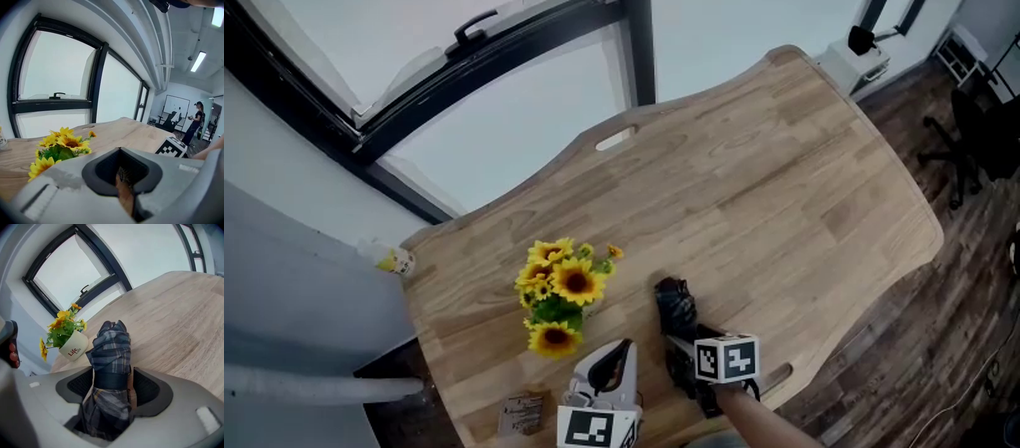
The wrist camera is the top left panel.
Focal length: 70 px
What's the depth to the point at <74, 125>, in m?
About 0.80 meters
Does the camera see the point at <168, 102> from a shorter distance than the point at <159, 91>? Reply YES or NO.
YES
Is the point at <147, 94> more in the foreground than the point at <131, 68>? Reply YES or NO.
NO
